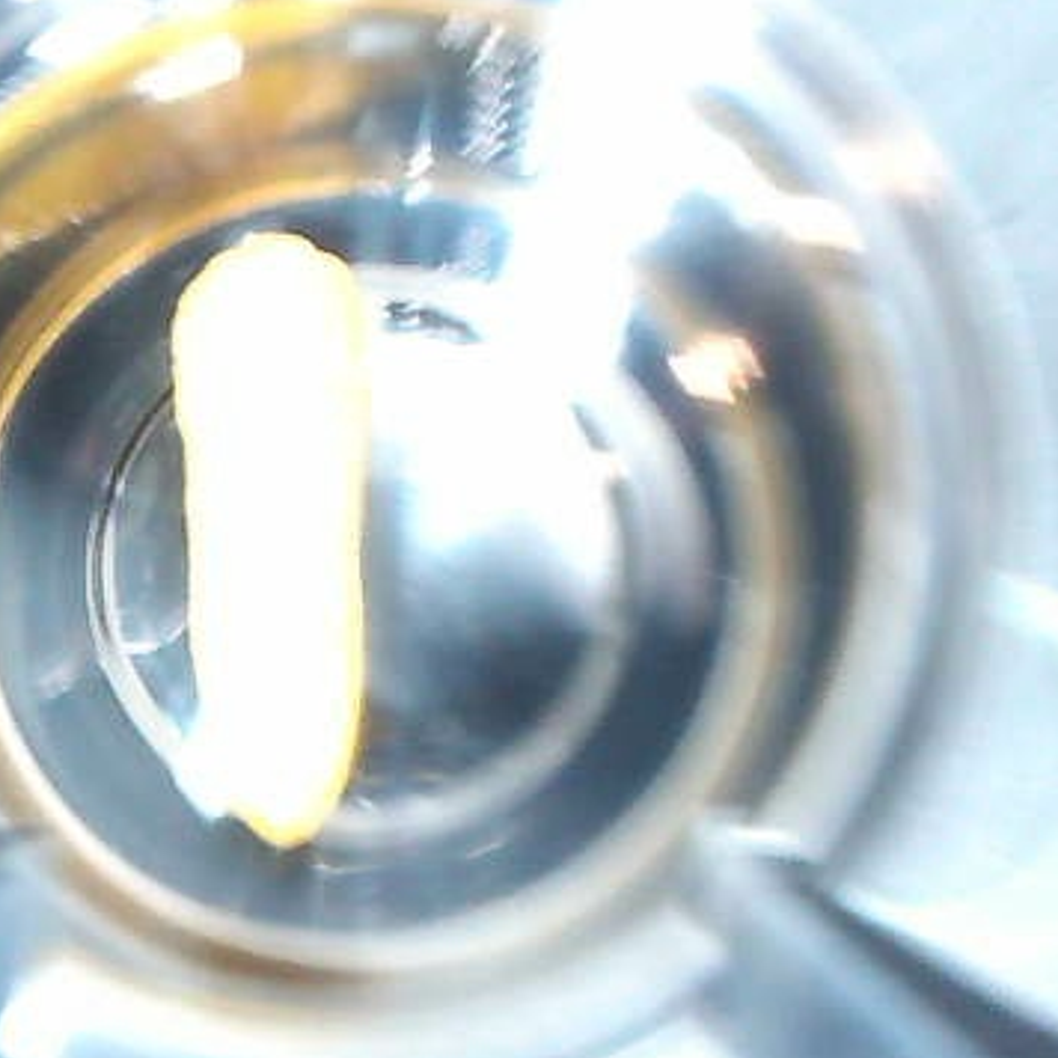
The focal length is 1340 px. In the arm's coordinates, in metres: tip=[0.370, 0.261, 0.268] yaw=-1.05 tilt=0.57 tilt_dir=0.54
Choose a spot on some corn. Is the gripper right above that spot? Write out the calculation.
Corn: pixel (271, 530)
Going straight down, the gripper lands at: (400, 888)
Error right in the image ~ -0.031 m
Error up in the image ~ 0.079 m
Image right, in the arm's axes = (cos(yaw), sin(yaw)) = (cos(-1.05), sin(-1.05)) = (0.498, -0.867)
Image up, in the arm's axes = (-sin(yaw), cos(yaw)) = (0.867, 0.498)
Move = error right * image right + error up * image up = -0.031 * (0.498, -0.867) + 0.079 * (0.867, 0.498) = (0.053, 0.066) m
Target = tip + move = (0.370, 0.261) + (0.053, 0.066) = (0.423, 0.327) m
Distance to move = sqrt(0.053**2 + 0.066**2) = 0.085 m
Lined up (within 0.02 m)? 0.085 >= 0.02, so no
